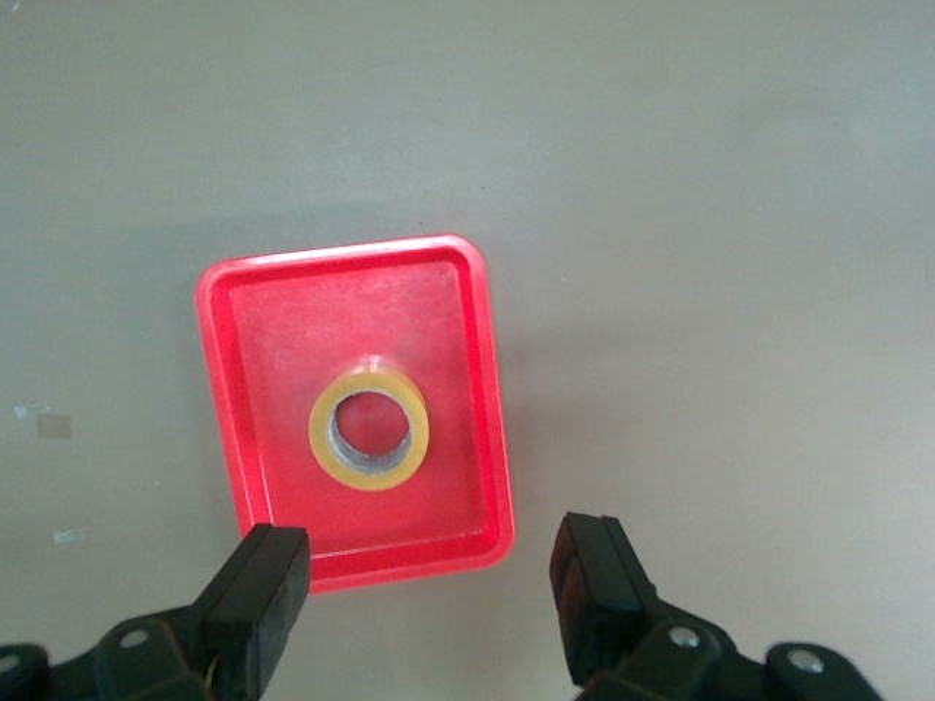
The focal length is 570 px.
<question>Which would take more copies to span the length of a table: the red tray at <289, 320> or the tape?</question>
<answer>the tape</answer>
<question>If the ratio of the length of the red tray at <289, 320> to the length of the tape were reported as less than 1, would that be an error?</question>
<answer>yes</answer>
